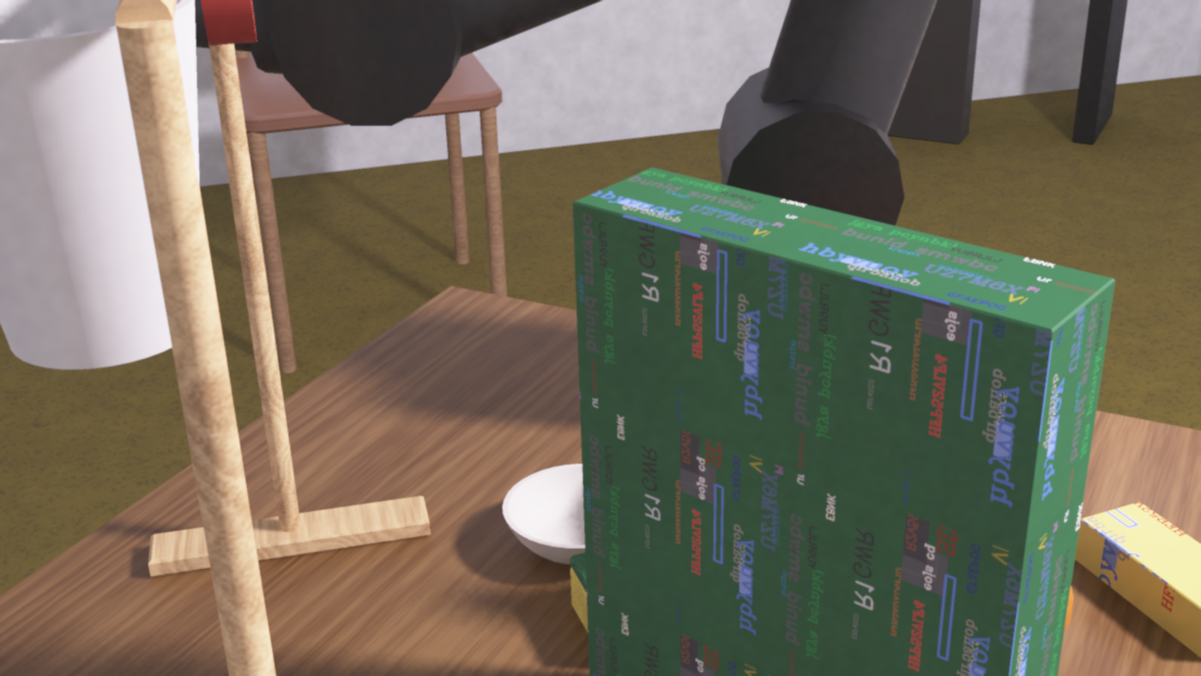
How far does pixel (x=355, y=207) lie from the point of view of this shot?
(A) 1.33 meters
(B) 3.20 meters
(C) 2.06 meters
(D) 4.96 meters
(B) 3.20 meters
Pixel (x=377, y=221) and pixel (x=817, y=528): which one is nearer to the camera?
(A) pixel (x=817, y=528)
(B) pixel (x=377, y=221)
(A) pixel (x=817, y=528)
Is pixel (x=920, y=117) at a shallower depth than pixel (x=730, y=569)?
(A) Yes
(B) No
(B) No
